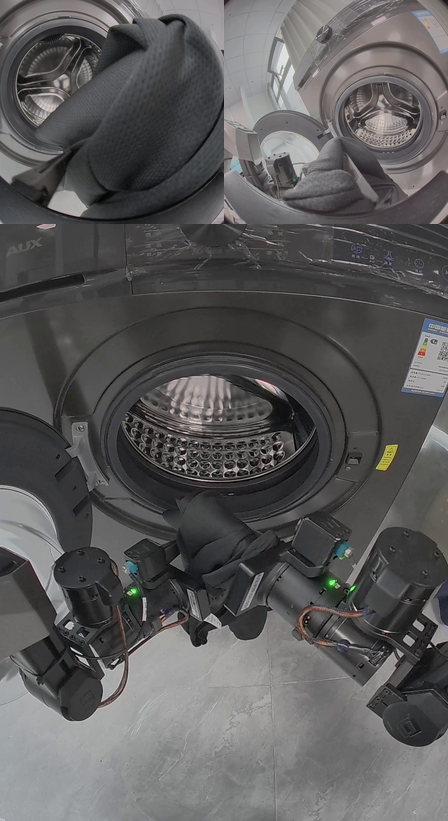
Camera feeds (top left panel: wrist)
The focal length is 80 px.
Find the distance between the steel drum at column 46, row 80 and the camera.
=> 29.3 cm.
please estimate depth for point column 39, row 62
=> 24.8 cm.
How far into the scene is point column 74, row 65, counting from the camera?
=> 34.4 cm.
